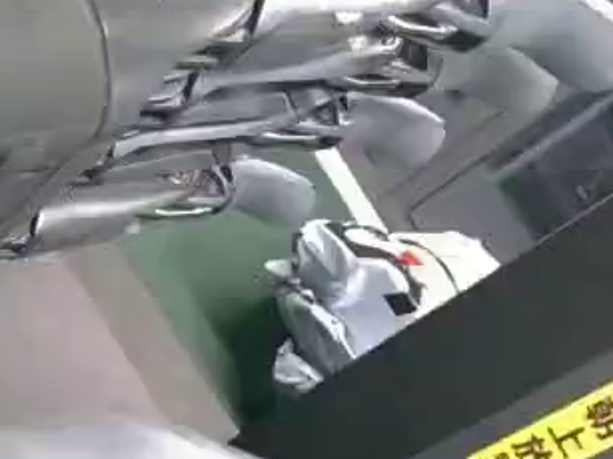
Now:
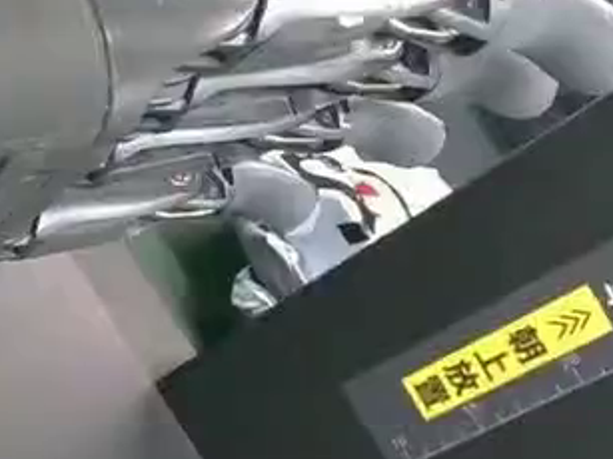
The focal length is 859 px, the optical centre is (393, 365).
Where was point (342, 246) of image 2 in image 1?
[390, 317]
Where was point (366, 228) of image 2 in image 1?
[412, 299]
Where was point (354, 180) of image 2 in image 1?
[399, 250]
